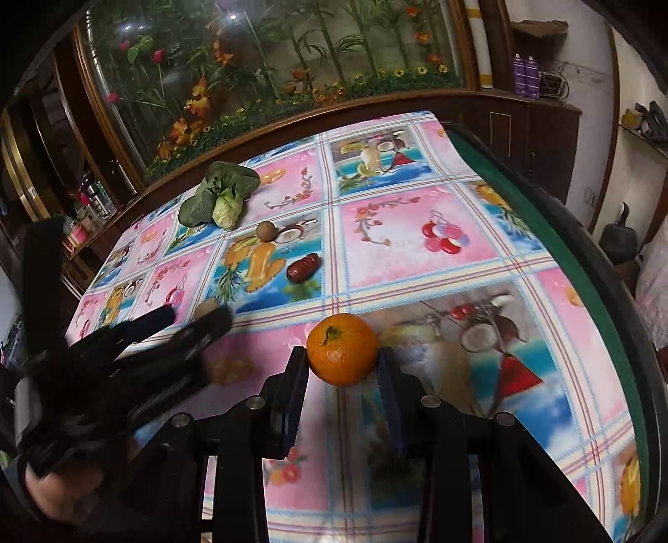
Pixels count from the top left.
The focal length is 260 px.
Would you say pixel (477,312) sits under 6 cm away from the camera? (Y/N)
N
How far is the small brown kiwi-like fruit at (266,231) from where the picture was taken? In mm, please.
The camera is 259 mm from the small brown kiwi-like fruit at (266,231).
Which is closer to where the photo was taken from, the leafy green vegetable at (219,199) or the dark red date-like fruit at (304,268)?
Closer: the dark red date-like fruit
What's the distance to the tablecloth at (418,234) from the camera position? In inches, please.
Roughly 8.5 in.
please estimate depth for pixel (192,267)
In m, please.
Somewhere near 0.283 m.
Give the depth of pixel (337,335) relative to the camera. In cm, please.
It's about 10.8 cm away.
